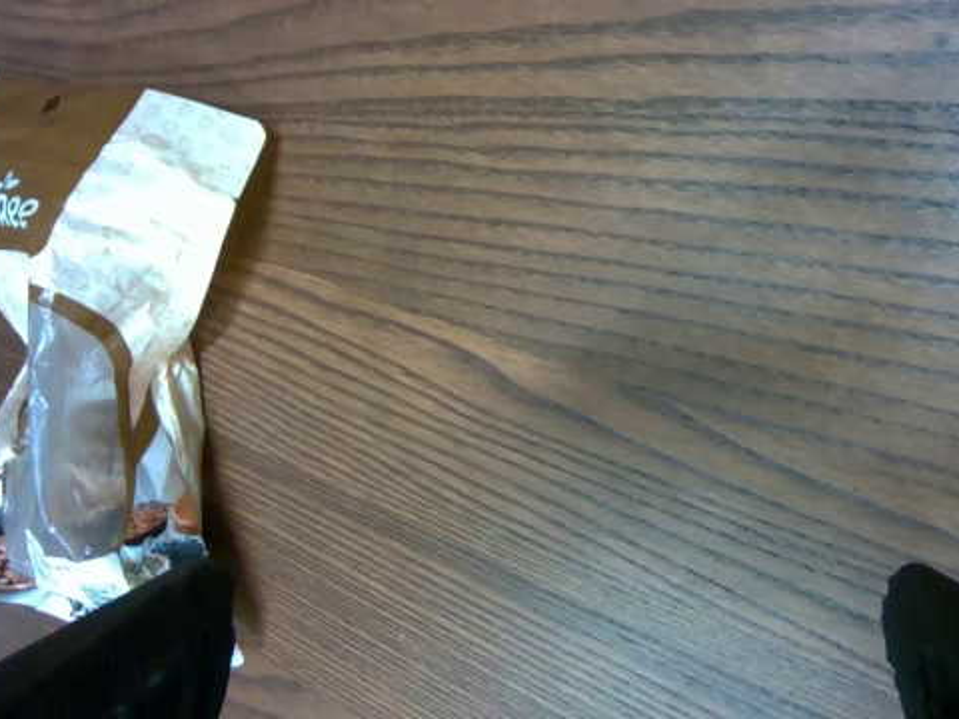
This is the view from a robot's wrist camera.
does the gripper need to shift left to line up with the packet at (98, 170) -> Yes
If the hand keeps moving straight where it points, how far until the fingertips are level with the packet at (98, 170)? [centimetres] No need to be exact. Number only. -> 14
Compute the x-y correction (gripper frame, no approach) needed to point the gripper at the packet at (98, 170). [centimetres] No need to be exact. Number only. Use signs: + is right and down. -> -15, -4
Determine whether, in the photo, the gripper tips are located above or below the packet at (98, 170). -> Below
